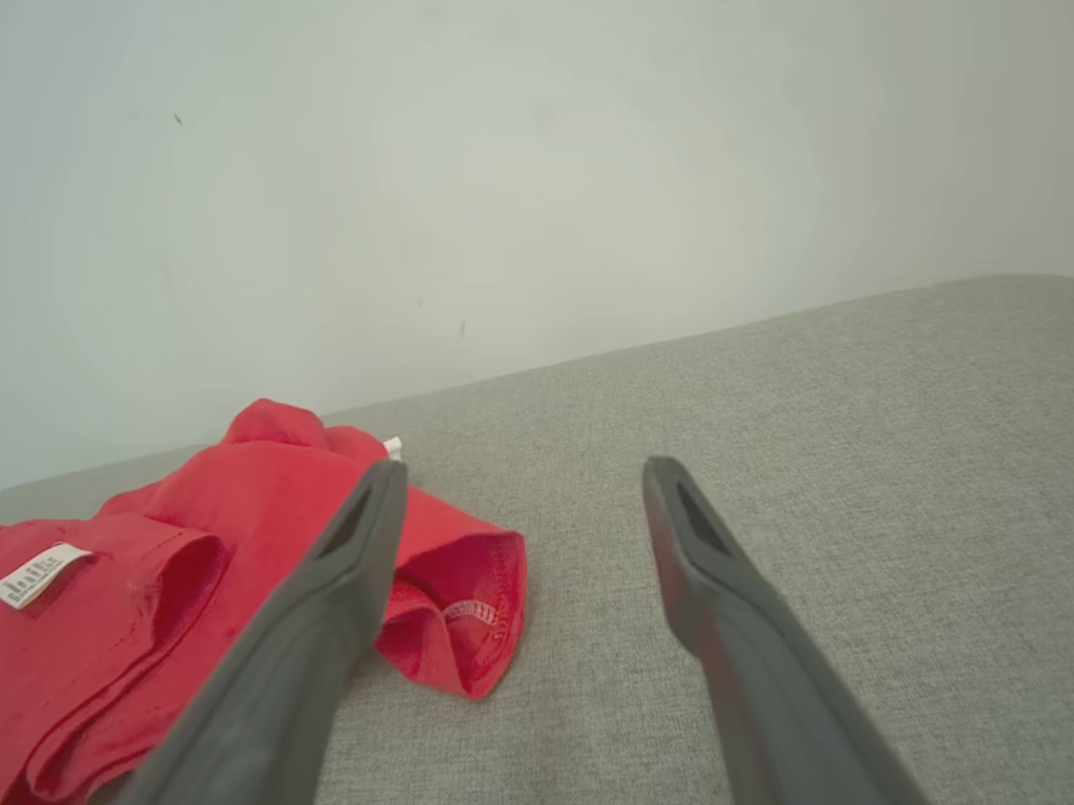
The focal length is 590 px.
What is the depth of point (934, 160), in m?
0.514
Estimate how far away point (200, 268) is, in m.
0.583
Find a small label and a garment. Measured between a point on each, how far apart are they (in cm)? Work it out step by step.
Small label: at (36, 574), depth ≈ 23.2 cm
Garment: at (63, 677), depth ≈ 20.4 cm
Offset in the image plane ≈ 4.7 cm
Depth offset = 23.2 − 20.4 = 2.8 cm
Total distance = √(offset in the image plane² + depth offset²) = √(4.7² + 2.8²) = 5.5 cm
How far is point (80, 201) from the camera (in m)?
0.553
